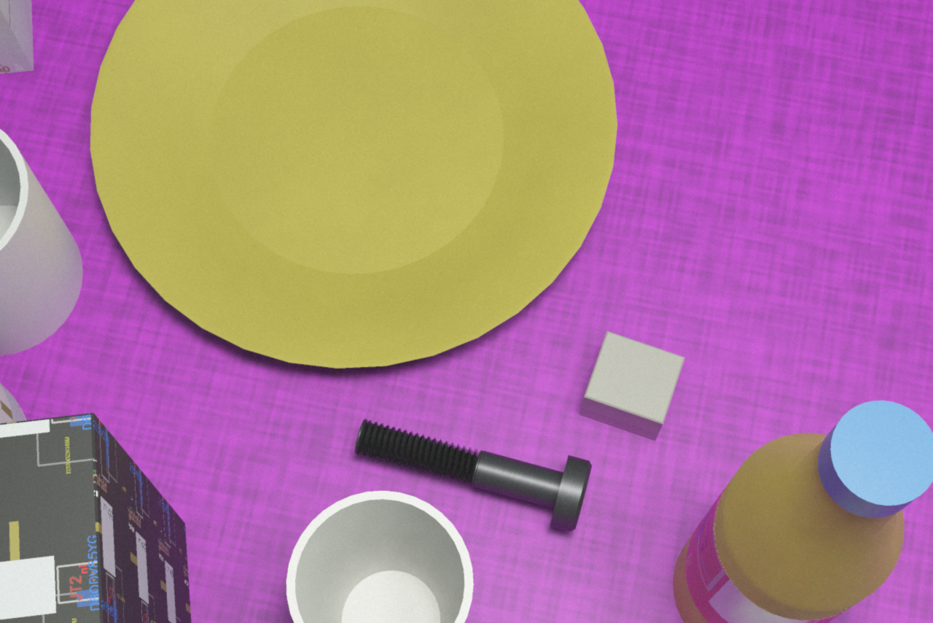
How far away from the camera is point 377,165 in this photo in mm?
717

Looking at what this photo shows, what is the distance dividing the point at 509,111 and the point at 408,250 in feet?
0.267

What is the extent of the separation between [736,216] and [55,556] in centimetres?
35.7

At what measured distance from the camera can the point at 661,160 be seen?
0.723 meters

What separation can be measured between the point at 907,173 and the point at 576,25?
165 mm

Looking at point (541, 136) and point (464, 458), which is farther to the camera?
point (541, 136)

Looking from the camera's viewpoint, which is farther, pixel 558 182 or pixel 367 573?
pixel 558 182

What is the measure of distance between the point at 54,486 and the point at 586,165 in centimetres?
29.9

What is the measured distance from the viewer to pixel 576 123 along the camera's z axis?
709 mm

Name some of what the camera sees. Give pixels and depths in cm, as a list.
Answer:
- block [631, 386]: 65.7 cm
- bolt [483, 470]: 65.2 cm

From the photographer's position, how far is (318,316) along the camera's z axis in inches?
26.91

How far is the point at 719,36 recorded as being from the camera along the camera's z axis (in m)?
0.743

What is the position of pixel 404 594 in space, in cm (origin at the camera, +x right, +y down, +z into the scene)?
(-2.5, 11.7, 65.4)

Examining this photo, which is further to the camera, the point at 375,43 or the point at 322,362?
the point at 375,43

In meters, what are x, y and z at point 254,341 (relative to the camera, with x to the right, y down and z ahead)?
(-0.089, 0.013, 0.669)

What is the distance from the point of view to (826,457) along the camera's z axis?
0.446 m

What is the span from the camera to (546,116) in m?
0.717

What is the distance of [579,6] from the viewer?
2.364 ft
